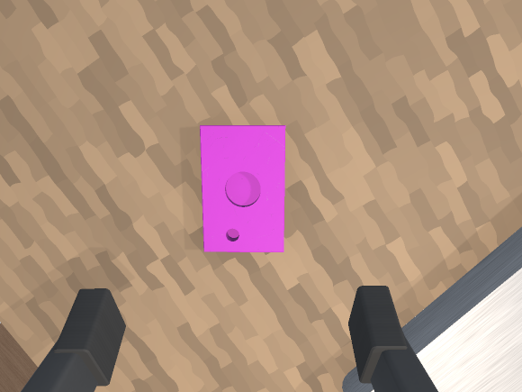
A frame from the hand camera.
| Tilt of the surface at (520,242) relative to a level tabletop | 90° |
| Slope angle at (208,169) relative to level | 0° |
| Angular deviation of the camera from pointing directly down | 9° |
